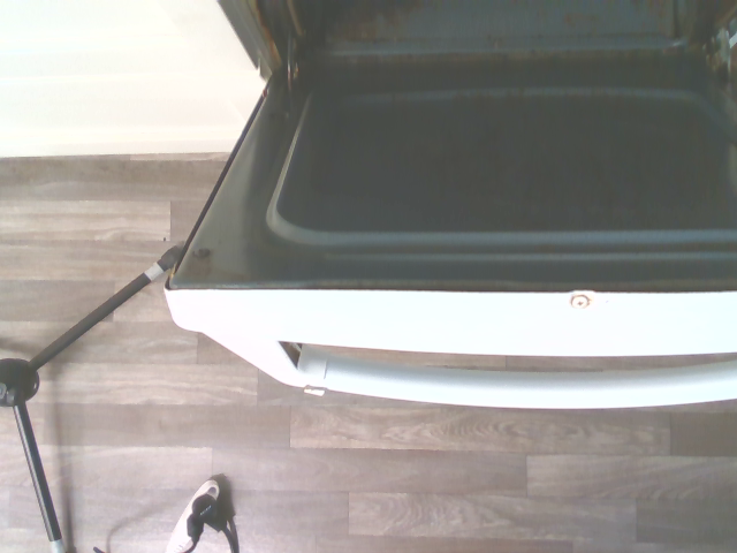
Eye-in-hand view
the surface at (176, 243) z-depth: 115.6 cm
